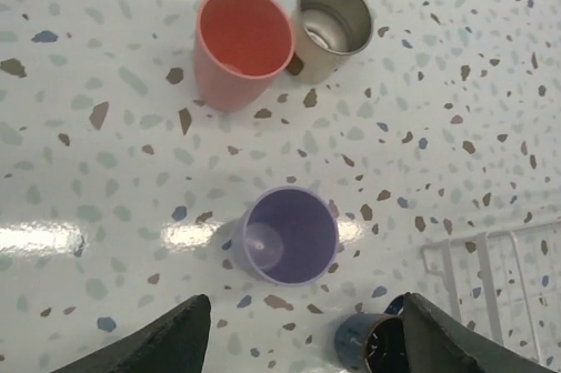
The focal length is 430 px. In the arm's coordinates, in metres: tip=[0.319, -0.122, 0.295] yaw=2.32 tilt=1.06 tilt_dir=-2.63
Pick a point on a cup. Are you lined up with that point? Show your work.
Cup: pixel (243, 44)
Spot straight below the gripper: (200, 300)
Gap right in the image ~ 0.020 m
Gap up in the image ~ 0.237 m
Image right, in the arm's axes = (cos(yaw), sin(yaw)) = (cos(2.32), sin(2.32)) = (-0.681, 0.732)
Image up, in the arm's axes = (-sin(yaw), cos(yaw)) = (-0.732, -0.681)
Move = gap right * image right + gap up * image up = 0.020 * (-0.681, 0.732) + 0.237 * (-0.732, -0.681) = (-0.187, -0.147) m
Target = tip + move = (0.319, -0.122) + (-0.187, -0.147) = (0.132, -0.269) m
Distance to move = sqrt((-0.187)**2 + (-0.147)**2) = 0.238 m
Lined up (within 0.02 m)? 0.238 >= 0.02, so no
